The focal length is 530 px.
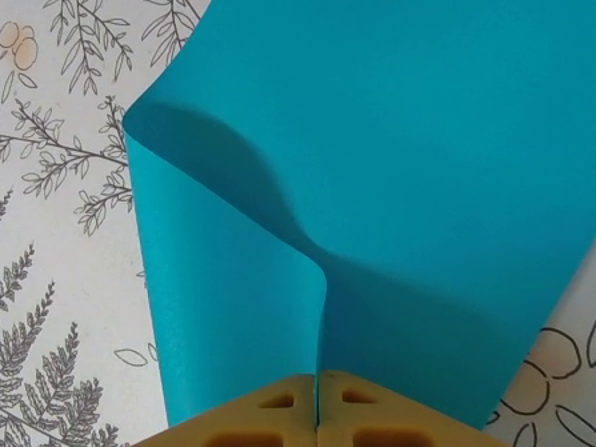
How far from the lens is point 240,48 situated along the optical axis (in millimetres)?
118

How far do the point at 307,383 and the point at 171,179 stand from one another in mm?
54

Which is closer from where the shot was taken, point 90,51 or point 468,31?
point 468,31

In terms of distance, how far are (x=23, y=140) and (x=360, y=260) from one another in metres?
0.103

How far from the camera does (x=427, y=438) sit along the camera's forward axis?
0.071 m

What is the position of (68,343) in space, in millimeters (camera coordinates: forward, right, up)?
(131, -56, -29)

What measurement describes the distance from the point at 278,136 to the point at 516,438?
0.073 metres

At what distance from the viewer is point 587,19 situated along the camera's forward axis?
0.089 meters

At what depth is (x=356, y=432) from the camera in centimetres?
7.2

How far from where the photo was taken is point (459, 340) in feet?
0.307

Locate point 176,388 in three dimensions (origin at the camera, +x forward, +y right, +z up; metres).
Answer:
(0.112, -0.025, -0.035)

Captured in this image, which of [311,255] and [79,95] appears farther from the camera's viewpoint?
[79,95]

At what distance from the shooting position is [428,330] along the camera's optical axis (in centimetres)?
9.5

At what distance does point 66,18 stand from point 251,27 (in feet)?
0.203

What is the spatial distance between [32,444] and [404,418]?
0.101m

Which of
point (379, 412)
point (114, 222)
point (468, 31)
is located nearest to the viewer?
point (379, 412)

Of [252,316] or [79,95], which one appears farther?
[79,95]

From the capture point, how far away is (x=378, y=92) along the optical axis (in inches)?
4.08

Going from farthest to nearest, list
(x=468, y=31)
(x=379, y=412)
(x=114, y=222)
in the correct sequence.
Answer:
(x=114, y=222), (x=468, y=31), (x=379, y=412)

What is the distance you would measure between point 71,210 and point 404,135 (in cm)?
8.7

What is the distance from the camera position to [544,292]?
9.0 cm

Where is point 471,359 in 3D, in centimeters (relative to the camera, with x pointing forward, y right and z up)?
(9.3, 3.1, -2.4)

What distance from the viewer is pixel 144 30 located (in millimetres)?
134
